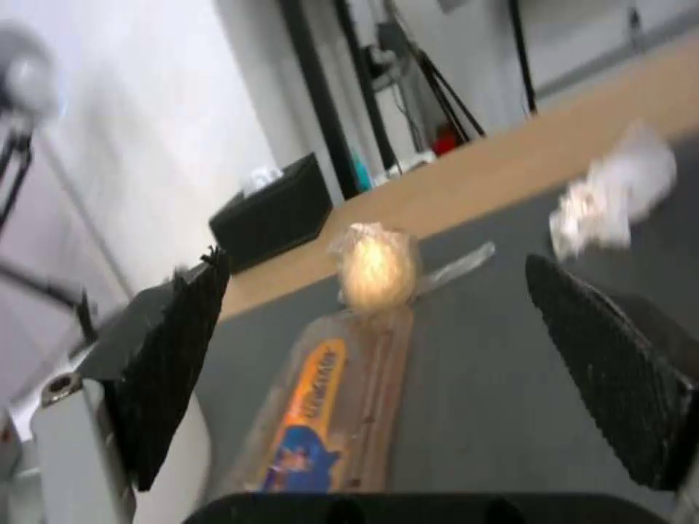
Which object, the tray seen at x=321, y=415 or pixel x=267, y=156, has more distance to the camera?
pixel x=267, y=156
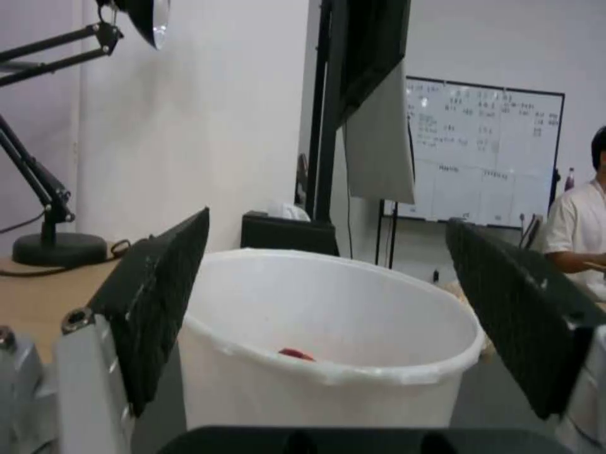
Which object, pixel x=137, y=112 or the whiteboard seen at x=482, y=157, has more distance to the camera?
whiteboard seen at x=482, y=157
